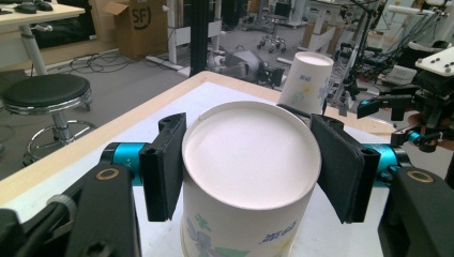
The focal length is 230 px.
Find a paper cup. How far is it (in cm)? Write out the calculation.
Location: (304, 90)
Edges: (298, 109), (318, 53)
Apparent size = sqrt((318 - 298)**2 + (109 - 53)**2) = 59 px
Actual size ~ 8.6 cm
Distance = focal length * actual size / apparent size = 230 * 8.6 / 59 = 33.5 cm
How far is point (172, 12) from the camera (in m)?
2.038
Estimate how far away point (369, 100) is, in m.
0.399
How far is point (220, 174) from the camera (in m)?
0.078
